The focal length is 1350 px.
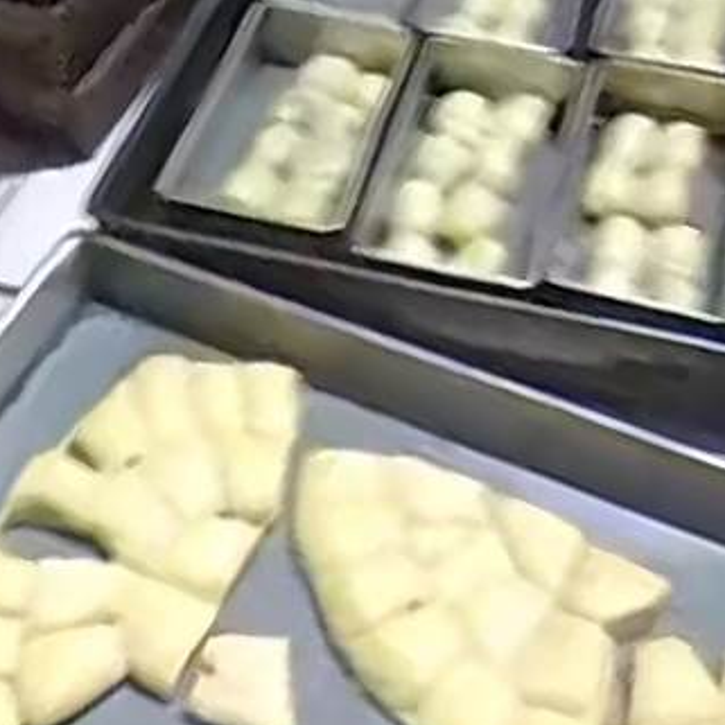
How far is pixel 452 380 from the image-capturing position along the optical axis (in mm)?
680

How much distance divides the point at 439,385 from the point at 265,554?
12.4cm

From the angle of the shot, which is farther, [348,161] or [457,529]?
[348,161]

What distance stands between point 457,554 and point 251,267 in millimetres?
182

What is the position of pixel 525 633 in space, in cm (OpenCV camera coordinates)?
(7.2, 12.0, 61.7)

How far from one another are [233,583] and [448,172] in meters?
0.304

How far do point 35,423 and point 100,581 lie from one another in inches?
5.23

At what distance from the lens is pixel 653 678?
607 millimetres

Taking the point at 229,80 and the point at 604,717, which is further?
the point at 229,80

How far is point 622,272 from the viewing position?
77.3 cm

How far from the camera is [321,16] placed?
859 mm

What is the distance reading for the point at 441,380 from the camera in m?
0.682

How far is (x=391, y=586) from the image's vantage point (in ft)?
2.072

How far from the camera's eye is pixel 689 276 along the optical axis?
76.1 centimetres

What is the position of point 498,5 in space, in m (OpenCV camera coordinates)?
(0.095, -0.250, 0.939)

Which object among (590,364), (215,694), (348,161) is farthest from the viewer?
(348,161)

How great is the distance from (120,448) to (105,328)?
94 mm

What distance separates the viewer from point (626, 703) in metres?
0.602

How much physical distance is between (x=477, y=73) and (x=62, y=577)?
0.425m

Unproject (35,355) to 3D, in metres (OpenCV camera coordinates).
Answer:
(-0.175, -0.004, 0.717)

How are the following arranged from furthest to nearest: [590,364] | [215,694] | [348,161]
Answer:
[348,161], [590,364], [215,694]

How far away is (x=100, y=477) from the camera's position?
65.5 cm

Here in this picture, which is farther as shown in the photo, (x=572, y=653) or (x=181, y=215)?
(x=181, y=215)
